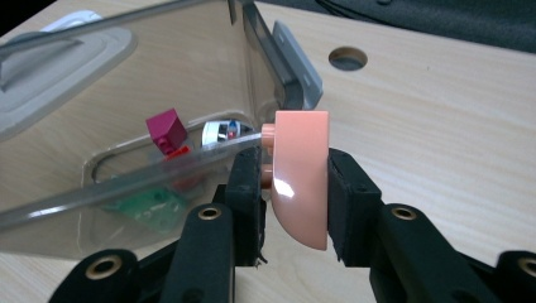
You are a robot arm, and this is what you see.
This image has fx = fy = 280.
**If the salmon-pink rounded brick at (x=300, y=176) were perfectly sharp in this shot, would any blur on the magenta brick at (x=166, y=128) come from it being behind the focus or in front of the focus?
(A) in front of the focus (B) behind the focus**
B

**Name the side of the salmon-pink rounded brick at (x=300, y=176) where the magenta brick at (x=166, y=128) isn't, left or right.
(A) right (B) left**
A

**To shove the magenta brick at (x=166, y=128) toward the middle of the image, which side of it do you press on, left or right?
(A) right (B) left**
B

